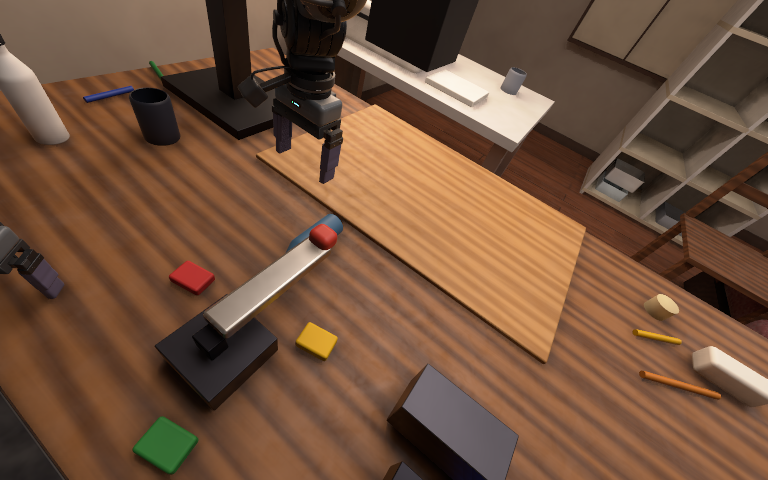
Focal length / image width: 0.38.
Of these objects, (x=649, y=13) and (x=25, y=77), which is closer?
(x=25, y=77)

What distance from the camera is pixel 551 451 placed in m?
0.529

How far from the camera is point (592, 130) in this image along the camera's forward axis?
3096 mm

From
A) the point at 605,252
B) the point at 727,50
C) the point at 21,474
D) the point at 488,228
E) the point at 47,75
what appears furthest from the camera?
the point at 727,50

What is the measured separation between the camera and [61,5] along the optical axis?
105.6 cm

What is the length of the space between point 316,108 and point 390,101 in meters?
2.820

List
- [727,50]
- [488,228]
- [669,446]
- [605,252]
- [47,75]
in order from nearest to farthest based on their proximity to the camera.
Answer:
[669,446], [488,228], [605,252], [47,75], [727,50]

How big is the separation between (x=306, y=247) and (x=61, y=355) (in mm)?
381

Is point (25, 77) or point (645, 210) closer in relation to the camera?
point (25, 77)

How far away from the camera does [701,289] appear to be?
203.3 cm

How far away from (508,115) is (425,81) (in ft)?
1.482

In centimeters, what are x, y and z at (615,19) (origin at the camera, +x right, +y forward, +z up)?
(190.1, 254.1, 181.1)

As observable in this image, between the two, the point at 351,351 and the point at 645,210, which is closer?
the point at 351,351

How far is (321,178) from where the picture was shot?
0.521 m

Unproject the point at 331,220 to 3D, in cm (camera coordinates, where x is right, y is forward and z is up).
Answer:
(-11.6, 68.2, 4.3)

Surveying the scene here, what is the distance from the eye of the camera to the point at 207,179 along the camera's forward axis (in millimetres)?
742

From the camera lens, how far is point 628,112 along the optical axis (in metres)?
2.867

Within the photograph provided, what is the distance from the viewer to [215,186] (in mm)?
734

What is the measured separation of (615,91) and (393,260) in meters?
3.306

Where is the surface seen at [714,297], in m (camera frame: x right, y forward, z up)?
(2.027, 1.897, -0.353)

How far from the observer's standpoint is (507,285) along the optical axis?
28.86 inches

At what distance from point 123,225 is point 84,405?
1.096 feet

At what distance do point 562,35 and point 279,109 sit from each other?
341.8cm
